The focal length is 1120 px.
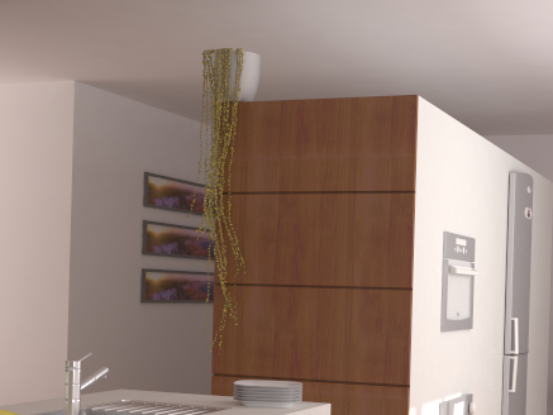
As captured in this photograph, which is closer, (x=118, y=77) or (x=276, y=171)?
(x=276, y=171)

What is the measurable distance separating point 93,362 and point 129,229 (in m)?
1.02

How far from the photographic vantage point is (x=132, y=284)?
26.2ft

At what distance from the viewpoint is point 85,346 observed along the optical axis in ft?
24.3

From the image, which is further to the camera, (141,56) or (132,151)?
(132,151)

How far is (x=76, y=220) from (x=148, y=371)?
4.80ft

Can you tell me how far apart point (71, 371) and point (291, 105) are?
83.6 inches

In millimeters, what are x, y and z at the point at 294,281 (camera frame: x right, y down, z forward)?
(76, 318, 4801)

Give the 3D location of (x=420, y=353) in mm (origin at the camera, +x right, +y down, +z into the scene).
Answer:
(614, 622, 4744)

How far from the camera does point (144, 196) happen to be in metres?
8.16

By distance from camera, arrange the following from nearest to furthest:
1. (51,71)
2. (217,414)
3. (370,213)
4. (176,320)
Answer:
1. (217,414)
2. (370,213)
3. (51,71)
4. (176,320)

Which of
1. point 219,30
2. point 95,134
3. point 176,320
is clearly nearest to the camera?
point 219,30

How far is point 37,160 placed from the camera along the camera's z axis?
7400 mm

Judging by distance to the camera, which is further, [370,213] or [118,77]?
[118,77]

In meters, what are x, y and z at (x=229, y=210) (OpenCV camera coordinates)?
(-0.21, 0.02, 4.94)

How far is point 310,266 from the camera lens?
4.78 meters

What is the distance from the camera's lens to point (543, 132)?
9.01m

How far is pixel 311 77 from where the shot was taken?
23.0 feet

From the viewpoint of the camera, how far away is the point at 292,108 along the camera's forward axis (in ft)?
16.0

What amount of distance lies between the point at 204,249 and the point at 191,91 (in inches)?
71.5

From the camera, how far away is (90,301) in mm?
7473

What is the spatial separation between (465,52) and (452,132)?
109 cm

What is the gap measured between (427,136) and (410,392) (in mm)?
1092
